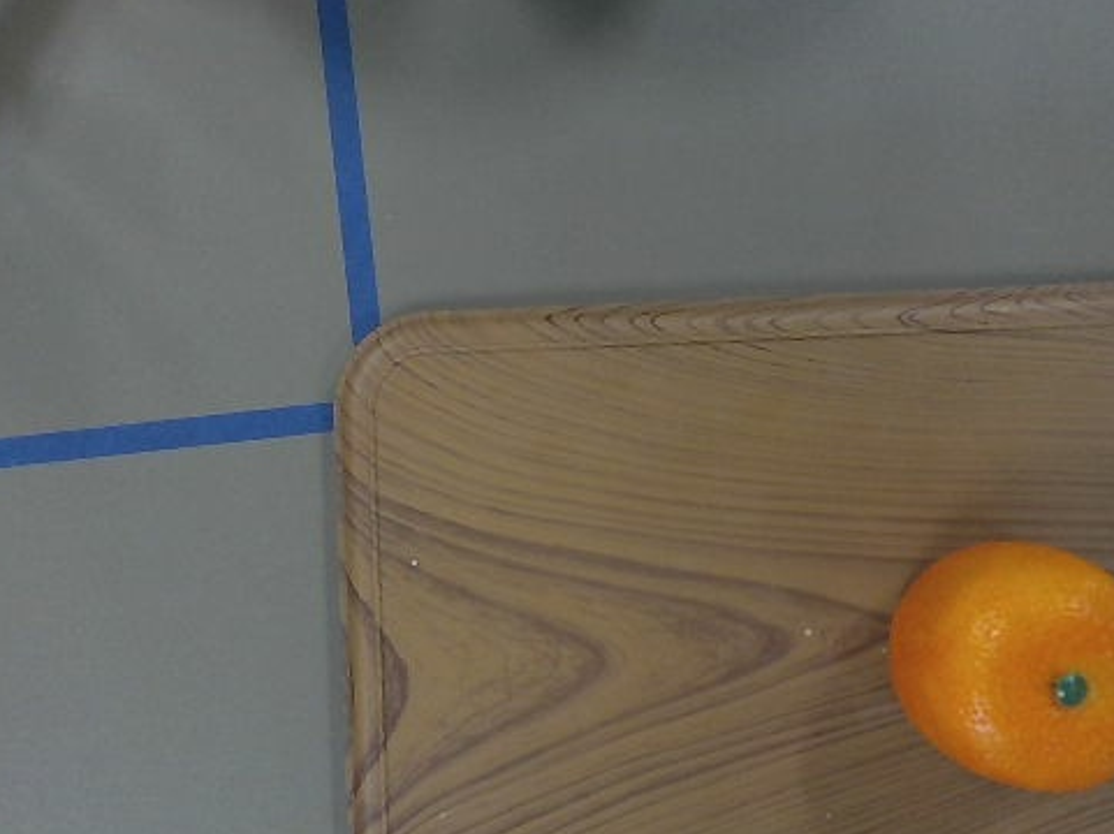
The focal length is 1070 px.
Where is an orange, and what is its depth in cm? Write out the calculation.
Position in the image: (1027, 661)
Edges: (1027, 543), (1027, 788)
Apparent span = 788 − 543 = 245 px
Real span ≈ 6.9 cm
Distance from the camera = focal length × real span ÷ apparent span = 1070 × 6.9 ÷ 245 = 30.1 cm
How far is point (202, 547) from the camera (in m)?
0.36
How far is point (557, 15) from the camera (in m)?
0.37
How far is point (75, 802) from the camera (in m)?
0.35
